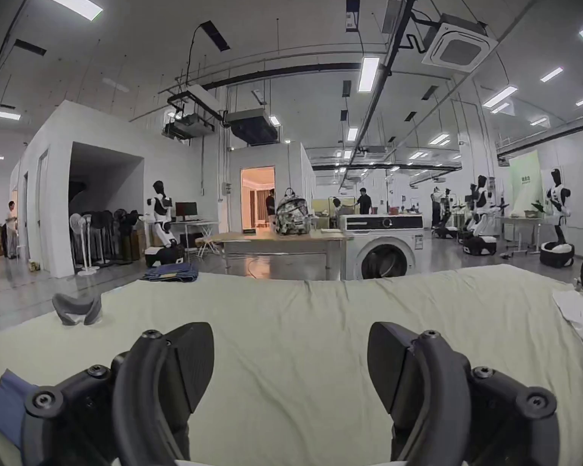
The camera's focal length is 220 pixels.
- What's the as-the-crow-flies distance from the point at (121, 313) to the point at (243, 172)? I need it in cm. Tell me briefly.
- Straight-line distance, the point at (121, 313) to the point at (243, 172): 686.3 centimetres.
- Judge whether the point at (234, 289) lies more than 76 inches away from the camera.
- Nope.
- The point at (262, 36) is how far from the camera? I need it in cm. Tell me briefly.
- In camera coordinates, the point at (262, 36) has a depth of 333.7 centimetres.
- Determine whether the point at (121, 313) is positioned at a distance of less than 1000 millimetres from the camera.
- Yep.
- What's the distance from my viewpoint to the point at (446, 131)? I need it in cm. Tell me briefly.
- The estimated depth of the point at (446, 131) from the camera is 590.2 centimetres.
